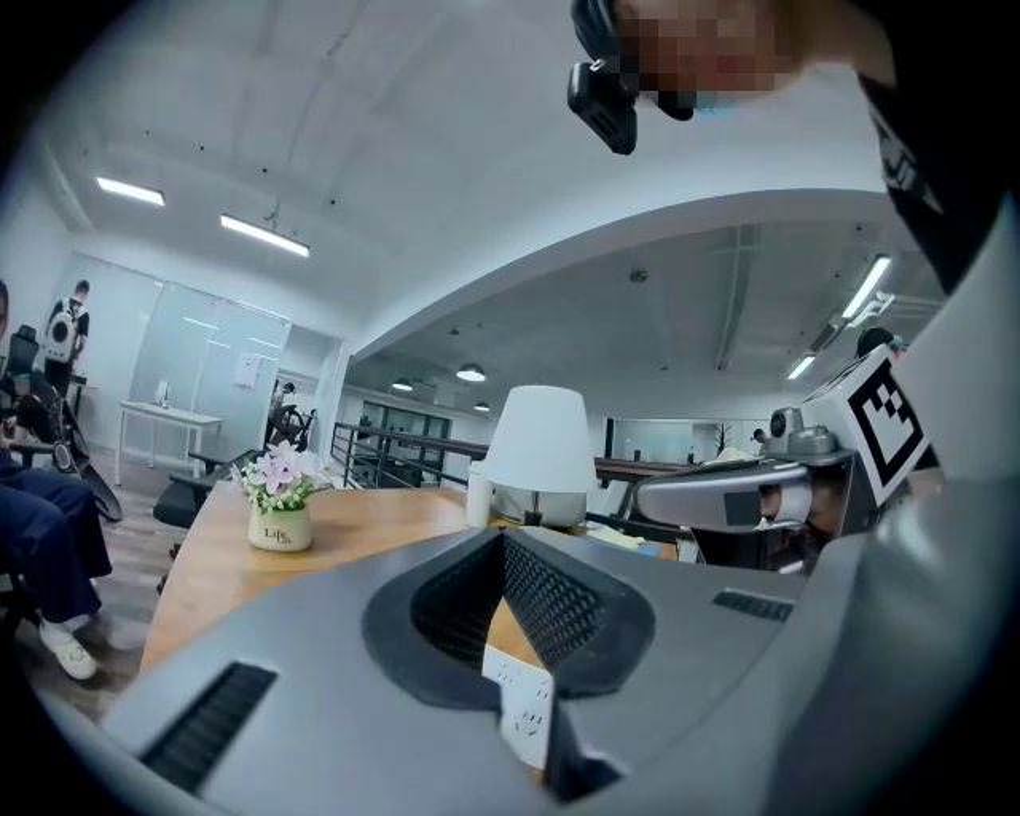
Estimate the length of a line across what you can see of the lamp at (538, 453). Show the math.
Real span ~ 17.8 cm
Edges: (485, 463), (590, 445)
Apparent span = sqrt((590 - 485)**2 + (463 - 445)**2) = 107 px
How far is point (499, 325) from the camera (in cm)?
405.5
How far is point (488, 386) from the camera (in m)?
5.80
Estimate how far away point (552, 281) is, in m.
2.84
